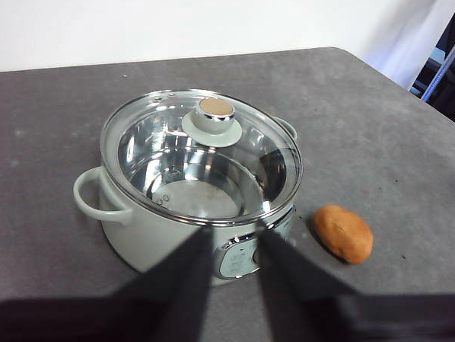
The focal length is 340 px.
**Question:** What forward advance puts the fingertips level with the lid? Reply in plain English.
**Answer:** 37.5cm more.

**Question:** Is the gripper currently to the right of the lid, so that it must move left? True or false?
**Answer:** True.

